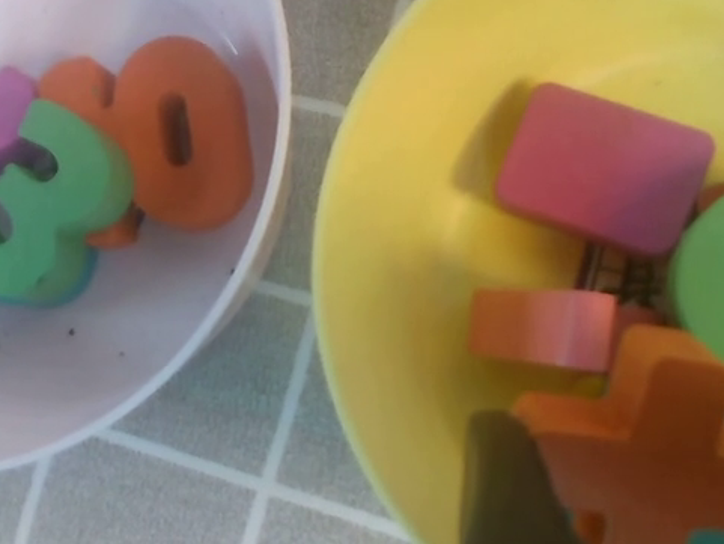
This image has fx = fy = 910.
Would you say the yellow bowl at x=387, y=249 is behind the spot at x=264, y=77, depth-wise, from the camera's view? no
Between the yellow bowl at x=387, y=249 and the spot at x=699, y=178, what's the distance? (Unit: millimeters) roughly 54 mm
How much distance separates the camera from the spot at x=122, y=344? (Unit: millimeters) roughly 189 mm
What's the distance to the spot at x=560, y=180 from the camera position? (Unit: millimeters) roughly 164 mm
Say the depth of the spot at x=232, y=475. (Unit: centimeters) roughly 18 cm
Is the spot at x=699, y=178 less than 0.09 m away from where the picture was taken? no
